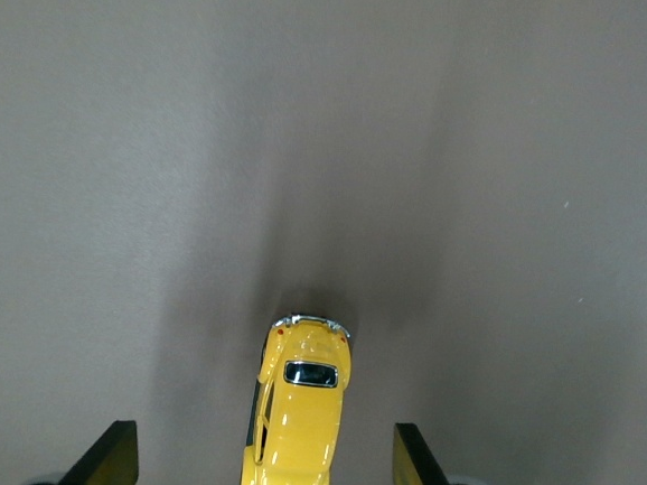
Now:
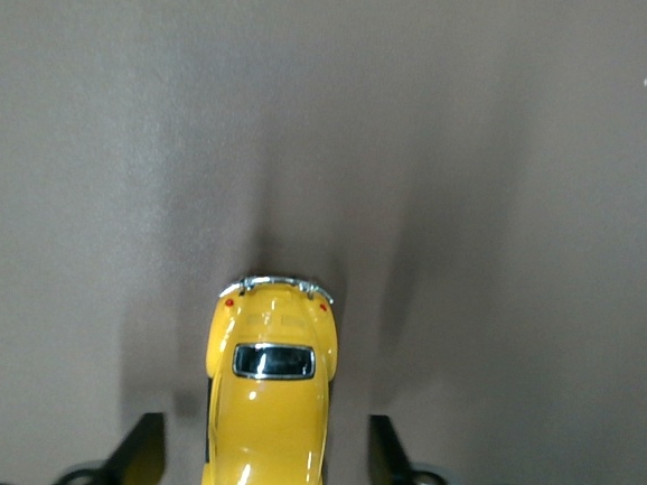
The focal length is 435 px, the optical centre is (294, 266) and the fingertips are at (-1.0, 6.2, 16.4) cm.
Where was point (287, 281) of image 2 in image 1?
[319, 320]
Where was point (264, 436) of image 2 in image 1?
[297, 424]
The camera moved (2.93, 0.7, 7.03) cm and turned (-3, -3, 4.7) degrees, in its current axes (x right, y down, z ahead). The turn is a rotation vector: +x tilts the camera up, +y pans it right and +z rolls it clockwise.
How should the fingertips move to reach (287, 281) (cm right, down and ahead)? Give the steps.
In image 1: (319, 320)
Lens distortion: small
Corrected for the turn = (319, 320) rotated by (3, 3, -4.7) degrees = (345, 294)
Shift in x = 345 - 287 = 58 px
Pixels from centre = 345 - 294 = 51 px
Depth = (focal length · move right - pixels from centre · move ahead) / shift = (435 · 2.93 - 51 · 7.03) / 58 = (1274.55 - 358.53) / 58 = 916.02 / 58 = 15.8 cm
Right of the camera = (x - centre x) · depth / focal length = (287 - 294) · 15.8 / 435 = -0.3 cm
Down from the camera = (y - centre y) · depth / focal length = (281 - 266) · 15.8 / 435 = 0.5 cm
Offset = (right, down, depth) - fingertips = (-0.3, 0.5, 15.8) - (-1.0, 6.2, 16.4) = (0.7, -5.7, -0.6) cm
Would the fingertips close on that exact spot? no
